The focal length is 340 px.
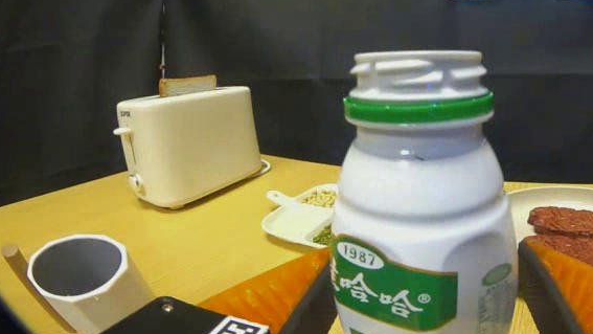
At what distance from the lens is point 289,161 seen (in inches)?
27.22

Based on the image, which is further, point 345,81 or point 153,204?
point 345,81

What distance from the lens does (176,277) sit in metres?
0.316

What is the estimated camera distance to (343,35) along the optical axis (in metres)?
0.682

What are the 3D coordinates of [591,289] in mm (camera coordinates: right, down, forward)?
(90, 54, 77)

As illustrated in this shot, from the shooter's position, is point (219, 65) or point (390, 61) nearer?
point (390, 61)

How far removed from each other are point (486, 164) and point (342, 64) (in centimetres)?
66.4

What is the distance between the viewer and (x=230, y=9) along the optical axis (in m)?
0.853

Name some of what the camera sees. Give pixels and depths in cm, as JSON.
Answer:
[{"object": "bottle", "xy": [424, 250], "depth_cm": 8.3}]

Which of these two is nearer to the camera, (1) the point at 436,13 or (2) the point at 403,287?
(2) the point at 403,287

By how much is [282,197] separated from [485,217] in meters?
0.378

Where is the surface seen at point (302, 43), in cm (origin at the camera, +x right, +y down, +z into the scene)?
(0.0, -31.7, 74.5)

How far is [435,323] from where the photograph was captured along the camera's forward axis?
3.50 inches

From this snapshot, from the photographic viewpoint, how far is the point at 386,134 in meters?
0.088

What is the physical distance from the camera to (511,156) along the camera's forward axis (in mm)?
551

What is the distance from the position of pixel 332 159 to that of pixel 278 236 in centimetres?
43.9

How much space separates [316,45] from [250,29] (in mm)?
218

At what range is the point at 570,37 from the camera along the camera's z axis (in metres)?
0.417
